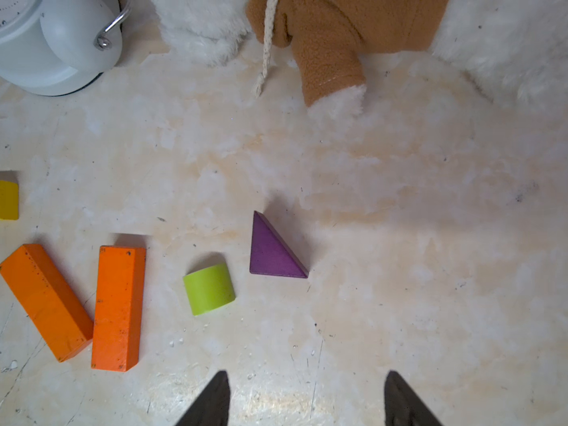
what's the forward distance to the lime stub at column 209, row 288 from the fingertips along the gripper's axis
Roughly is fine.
11 centimetres
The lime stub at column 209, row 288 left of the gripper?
yes
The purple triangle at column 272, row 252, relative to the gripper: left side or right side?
left
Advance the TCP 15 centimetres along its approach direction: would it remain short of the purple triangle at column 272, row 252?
no
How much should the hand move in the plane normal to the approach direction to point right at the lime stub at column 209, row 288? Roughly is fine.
7 centimetres left / 4 centimetres down
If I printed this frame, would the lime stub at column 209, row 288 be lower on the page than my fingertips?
no
